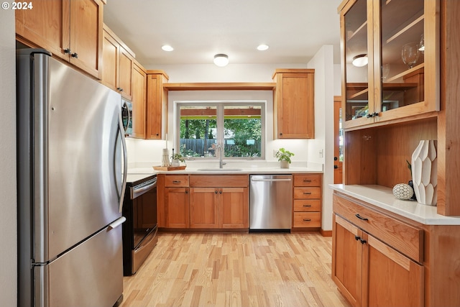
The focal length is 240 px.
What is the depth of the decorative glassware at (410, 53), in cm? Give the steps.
Edge pixels: (410, 42), (410, 68)
True size ≈ 14.4 cm
Size in the image = 68 - 42 = 26 px
Depth = focal length × true size / size in the image = 240 × 14.4 / 26 = 132.9 cm
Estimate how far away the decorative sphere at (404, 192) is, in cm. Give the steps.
Edge pixels: (392, 191), (413, 191)
True size ≈ 12.7 cm
Size in the image = 413 - 392 = 21 px
Depth = focal length × true size / size in the image = 240 × 12.7 / 21 = 145.1 cm
